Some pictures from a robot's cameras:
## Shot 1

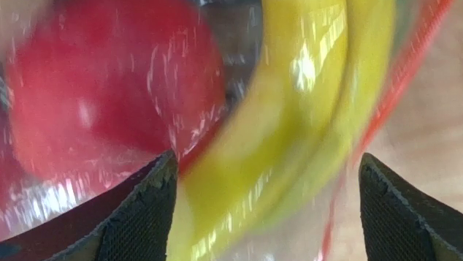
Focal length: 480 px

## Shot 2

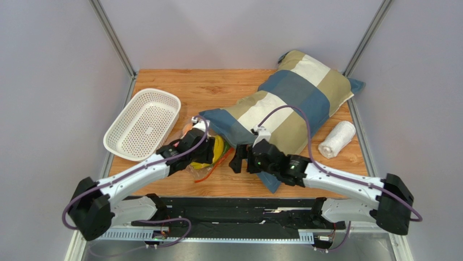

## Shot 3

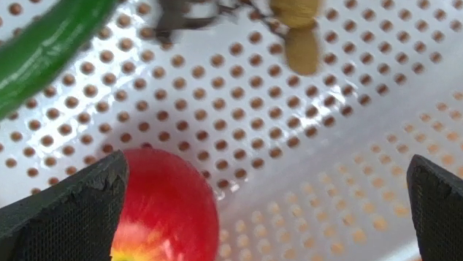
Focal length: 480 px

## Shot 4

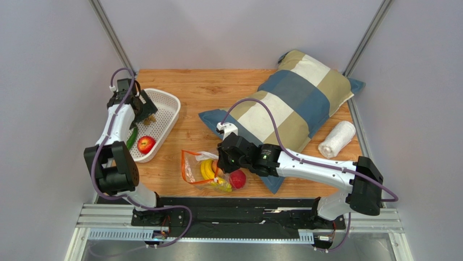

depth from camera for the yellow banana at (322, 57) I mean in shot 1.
It's 6.5 inches away.
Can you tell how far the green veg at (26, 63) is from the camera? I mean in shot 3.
Looks like 8.9 inches.
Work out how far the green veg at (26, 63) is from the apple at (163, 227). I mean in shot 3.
They're about 3.9 inches apart.
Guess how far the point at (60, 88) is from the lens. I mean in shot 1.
It's about 6.7 inches away.
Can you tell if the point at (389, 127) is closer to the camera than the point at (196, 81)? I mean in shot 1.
No.
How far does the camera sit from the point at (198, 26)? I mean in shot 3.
The camera is 9.5 inches from the point at (198, 26).
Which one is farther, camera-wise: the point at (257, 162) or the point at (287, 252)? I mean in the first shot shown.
The point at (287, 252) is the more distant one.
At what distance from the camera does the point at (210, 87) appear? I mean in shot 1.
Roughly 6.8 inches from the viewpoint.
